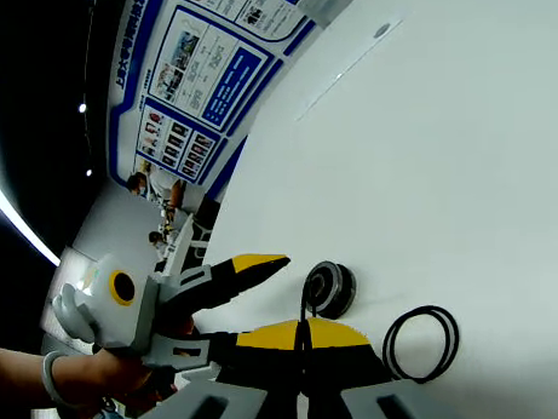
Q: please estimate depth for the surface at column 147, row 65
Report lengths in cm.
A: 217.3 centimeters or so.
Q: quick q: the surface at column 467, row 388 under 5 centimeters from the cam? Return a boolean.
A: False
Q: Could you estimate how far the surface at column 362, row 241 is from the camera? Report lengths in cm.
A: Approximately 19.4 centimeters.
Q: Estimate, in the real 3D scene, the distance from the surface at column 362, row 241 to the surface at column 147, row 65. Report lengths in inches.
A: Somewhere around 115.2 inches.
